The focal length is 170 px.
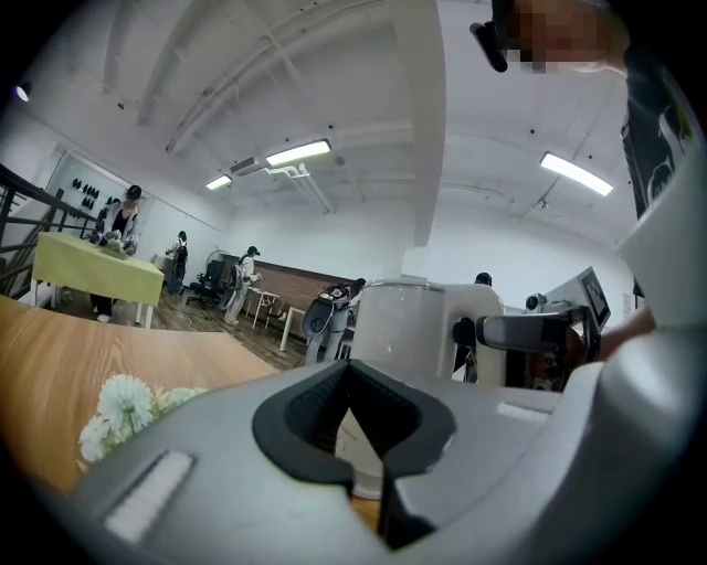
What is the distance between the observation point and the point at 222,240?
4.949 m

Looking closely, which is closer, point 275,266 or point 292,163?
point 292,163

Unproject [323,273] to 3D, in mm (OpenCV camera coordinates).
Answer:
(-593, -139, 3475)

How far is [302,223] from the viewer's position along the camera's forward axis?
12.892ft

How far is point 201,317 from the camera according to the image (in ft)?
8.351

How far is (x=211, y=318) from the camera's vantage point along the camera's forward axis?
2702mm

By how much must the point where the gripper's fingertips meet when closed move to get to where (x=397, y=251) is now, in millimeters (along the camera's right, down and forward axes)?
(869, -603, 2986)

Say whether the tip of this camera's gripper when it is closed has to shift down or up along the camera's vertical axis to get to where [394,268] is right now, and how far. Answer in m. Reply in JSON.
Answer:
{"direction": "up", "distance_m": 0.259}

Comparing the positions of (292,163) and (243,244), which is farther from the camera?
(243,244)

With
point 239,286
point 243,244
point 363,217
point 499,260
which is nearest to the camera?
point 499,260

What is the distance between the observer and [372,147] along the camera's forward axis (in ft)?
7.449

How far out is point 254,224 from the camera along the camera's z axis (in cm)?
455.3

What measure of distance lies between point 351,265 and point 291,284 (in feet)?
4.860

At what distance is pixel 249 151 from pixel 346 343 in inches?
176.32

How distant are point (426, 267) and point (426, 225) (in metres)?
0.751

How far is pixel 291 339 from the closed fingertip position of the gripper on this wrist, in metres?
3.468

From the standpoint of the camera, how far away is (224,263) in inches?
153.11

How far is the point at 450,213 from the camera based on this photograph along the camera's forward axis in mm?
2808

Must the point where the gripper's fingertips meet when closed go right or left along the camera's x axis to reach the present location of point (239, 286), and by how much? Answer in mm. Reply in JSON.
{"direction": "left", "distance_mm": 2226}

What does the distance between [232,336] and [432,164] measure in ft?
11.473

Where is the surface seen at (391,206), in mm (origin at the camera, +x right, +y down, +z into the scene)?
(852, -1542, 3304)

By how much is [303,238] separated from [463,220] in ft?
11.312

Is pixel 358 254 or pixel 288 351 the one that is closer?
pixel 288 351

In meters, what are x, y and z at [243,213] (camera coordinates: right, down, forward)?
(-3.668, -2.264, 4.897)

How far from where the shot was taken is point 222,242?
4.976m

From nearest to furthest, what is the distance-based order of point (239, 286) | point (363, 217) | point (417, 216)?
point (417, 216)
point (239, 286)
point (363, 217)

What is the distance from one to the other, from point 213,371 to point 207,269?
6.071 meters
